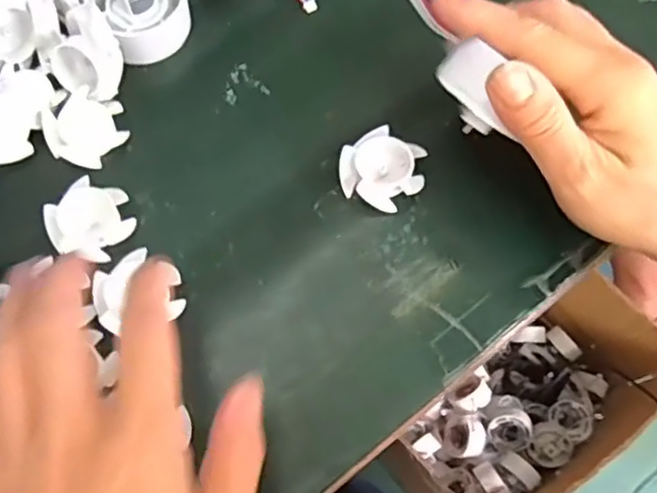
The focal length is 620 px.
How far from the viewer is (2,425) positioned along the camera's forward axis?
19.0 cm

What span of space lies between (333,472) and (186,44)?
24.4 cm

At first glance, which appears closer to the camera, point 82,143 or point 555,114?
point 555,114

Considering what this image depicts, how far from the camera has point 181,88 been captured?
1.123ft

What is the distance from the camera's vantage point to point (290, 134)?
33.3cm

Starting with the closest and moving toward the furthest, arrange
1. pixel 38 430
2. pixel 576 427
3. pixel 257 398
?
pixel 38 430 → pixel 257 398 → pixel 576 427

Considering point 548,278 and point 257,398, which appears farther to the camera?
point 548,278

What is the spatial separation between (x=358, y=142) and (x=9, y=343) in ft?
0.616

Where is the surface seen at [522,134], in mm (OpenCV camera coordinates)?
(77, -44, 265)

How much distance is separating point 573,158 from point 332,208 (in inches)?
4.31

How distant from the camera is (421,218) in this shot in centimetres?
31.7

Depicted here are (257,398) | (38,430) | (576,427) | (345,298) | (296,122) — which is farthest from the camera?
(576,427)

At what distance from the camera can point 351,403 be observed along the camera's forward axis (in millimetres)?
281

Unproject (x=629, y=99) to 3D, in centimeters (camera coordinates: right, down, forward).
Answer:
(11.5, -5.6, 26.0)

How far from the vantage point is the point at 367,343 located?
290 millimetres

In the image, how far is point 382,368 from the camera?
28.7 centimetres

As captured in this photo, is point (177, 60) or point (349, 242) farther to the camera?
point (177, 60)

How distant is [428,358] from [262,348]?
7.6cm

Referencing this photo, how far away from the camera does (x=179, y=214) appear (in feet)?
1.019

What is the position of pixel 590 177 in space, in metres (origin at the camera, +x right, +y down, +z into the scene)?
(0.102, -0.026, 0.262)

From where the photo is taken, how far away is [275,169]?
1.070 feet

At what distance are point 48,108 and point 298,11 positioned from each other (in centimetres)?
14.9

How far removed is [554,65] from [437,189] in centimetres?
7.8
